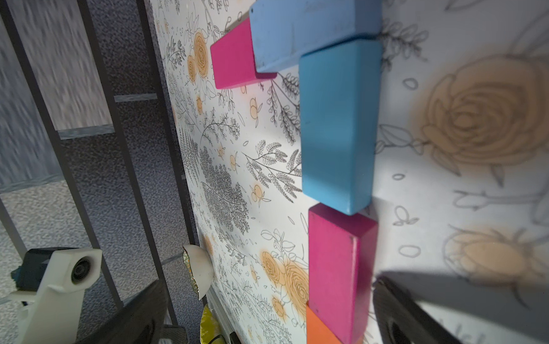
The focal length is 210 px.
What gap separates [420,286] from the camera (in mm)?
86

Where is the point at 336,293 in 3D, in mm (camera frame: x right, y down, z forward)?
(30, 56, 105)

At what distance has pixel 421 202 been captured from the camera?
79 mm

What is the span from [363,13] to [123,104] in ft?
1.506

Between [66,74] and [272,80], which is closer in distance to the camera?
[272,80]

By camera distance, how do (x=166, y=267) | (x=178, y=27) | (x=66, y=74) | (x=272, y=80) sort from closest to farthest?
(x=272, y=80) → (x=178, y=27) → (x=66, y=74) → (x=166, y=267)

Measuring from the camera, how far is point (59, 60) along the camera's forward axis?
0.330 meters

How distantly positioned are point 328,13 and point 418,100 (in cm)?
4.2

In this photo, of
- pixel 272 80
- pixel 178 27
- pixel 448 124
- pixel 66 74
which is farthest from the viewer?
pixel 66 74

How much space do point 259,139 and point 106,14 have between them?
410 mm

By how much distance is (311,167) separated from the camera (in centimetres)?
10.0

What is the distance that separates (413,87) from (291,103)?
0.063 metres

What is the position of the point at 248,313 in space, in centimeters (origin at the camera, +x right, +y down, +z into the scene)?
(-3.7, 18.1, 28.9)

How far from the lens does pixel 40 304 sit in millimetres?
154

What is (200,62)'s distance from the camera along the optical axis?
0.221 meters

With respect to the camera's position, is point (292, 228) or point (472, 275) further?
point (292, 228)

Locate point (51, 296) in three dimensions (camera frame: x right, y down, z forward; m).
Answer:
(-0.179, 0.093, 0.163)

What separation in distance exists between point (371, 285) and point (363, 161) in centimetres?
5.9

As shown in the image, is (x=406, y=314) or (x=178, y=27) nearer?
(x=406, y=314)

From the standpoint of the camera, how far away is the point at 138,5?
374mm

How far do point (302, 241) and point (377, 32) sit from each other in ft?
0.376

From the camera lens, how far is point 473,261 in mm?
71

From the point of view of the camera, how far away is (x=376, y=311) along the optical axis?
10.2cm
